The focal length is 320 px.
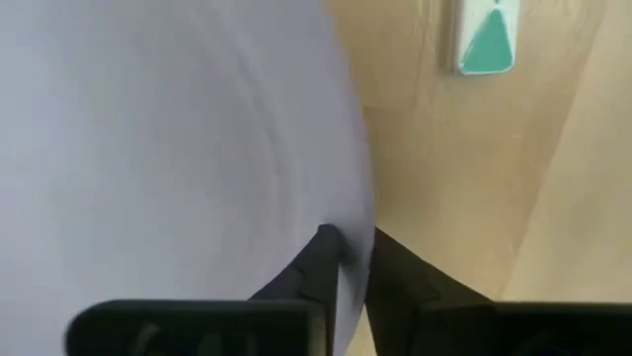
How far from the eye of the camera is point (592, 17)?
3.25 inches

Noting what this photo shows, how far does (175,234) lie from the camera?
0.132m

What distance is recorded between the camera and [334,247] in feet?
0.280

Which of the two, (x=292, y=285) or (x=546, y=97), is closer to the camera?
(x=292, y=285)

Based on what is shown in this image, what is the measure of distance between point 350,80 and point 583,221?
88 millimetres

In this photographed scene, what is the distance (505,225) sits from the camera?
0.108 m

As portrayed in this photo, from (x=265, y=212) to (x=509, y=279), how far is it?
3.67 inches

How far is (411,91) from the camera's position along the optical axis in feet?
0.318

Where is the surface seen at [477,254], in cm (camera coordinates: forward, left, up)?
(11.4, -5.8, -2.6)

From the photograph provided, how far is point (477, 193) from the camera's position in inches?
4.15

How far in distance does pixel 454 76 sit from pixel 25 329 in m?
0.212

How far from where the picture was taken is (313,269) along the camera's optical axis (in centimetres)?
7.2

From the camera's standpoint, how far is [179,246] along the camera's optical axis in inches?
5.26

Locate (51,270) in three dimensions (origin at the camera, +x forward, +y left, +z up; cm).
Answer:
(14.4, 12.0, -4.1)

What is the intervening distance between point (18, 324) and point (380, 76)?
0.195m

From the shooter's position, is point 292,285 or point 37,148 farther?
point 37,148

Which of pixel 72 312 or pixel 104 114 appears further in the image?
pixel 72 312
